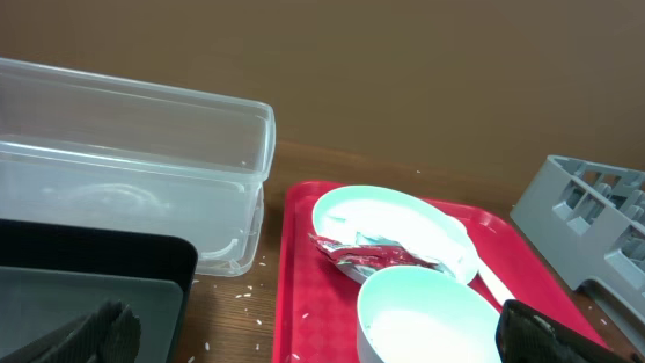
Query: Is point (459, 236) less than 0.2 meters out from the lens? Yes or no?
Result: no
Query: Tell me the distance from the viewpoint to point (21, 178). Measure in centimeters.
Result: around 27.9 centimeters
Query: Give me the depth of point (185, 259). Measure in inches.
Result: around 11.9 inches
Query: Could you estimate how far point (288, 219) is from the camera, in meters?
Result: around 0.410 meters
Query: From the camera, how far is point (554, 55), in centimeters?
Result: around 56.8 centimeters
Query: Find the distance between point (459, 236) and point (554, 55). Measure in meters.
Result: around 0.340 meters
